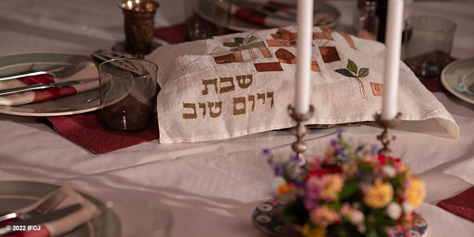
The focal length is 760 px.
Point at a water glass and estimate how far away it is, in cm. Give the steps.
Location: (127, 94)
Endpoints: (127, 132), (128, 58)
Span in the image = √((128 − 127)² + (132 − 58)²) = 74 px
Physical span ≈ 9.5 cm
Distance from the camera = focal length × physical span / span in the image = 760 × 9.5 / 74 = 97.6 cm
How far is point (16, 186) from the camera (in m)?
0.807
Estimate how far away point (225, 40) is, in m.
1.059
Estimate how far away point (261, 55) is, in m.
0.992
